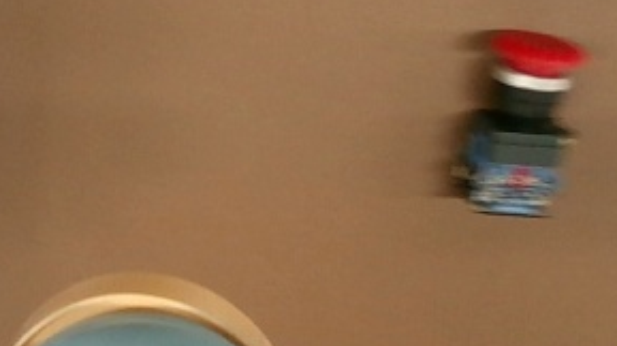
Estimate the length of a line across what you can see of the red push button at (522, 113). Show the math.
Physical span: about 8.0 cm
Opposite edges: (496, 213), (544, 35)
Span in the image = sqrt((544 - 496)^2 + (213 - 35)^2) = 184 px
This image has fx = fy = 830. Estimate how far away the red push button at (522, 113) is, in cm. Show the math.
Distance from the camera = focal length * physical span / span in the image = 830 * 8.0 / 184 = 36.1 cm
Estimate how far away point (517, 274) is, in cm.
40.5
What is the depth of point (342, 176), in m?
0.387
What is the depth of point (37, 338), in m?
0.148
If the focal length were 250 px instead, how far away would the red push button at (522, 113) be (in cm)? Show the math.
Distance from the camera = focal length * physical span / span in the image = 250 * 8.0 / 184 = 10.9 cm
